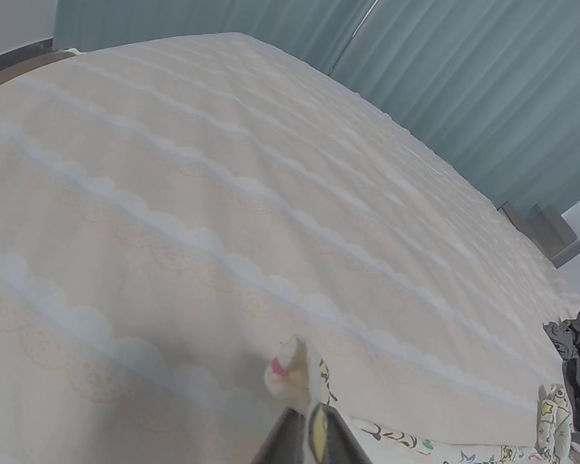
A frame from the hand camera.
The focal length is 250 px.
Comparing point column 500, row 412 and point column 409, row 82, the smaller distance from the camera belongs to point column 500, row 412.
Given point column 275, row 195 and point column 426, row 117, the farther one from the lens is point column 426, row 117.
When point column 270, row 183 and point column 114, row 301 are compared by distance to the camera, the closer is point column 114, row 301.
